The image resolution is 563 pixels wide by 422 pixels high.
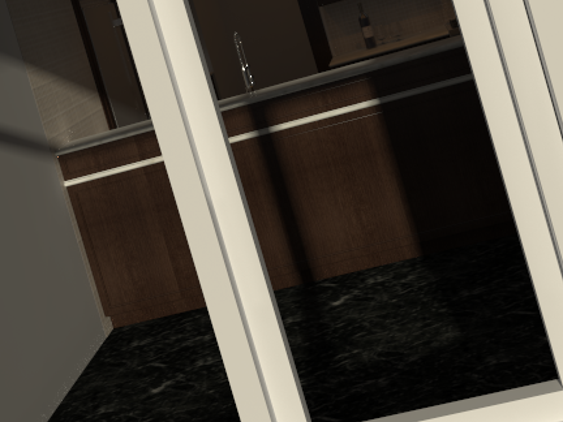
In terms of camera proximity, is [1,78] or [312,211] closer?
[1,78]

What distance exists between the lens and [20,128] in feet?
19.7

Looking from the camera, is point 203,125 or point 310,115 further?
point 310,115

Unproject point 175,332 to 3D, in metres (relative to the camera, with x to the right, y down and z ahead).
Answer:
(-0.58, 0.65, 6.35)

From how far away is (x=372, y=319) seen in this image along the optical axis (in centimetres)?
568

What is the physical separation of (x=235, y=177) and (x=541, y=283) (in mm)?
677

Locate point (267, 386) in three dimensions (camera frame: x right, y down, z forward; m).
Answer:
(-0.03, 0.38, 2.62)

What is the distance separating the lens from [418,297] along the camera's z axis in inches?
229

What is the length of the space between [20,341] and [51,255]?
744 millimetres

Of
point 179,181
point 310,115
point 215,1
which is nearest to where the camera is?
point 179,181

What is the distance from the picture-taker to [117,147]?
6.45 meters

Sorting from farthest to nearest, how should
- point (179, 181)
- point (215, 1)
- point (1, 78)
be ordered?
point (215, 1) → point (1, 78) → point (179, 181)

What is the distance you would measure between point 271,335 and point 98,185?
4.06 meters

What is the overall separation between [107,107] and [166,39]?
5.32 meters

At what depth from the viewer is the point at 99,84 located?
7654 mm

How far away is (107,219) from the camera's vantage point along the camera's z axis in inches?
258

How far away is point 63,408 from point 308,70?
26.2 ft

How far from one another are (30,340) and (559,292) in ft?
11.5

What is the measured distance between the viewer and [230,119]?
20.8 ft

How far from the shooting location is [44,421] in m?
5.49

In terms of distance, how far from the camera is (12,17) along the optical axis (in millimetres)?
6262

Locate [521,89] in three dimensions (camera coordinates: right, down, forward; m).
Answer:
(0.48, -0.25, 2.36)

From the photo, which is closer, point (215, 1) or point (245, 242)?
point (245, 242)
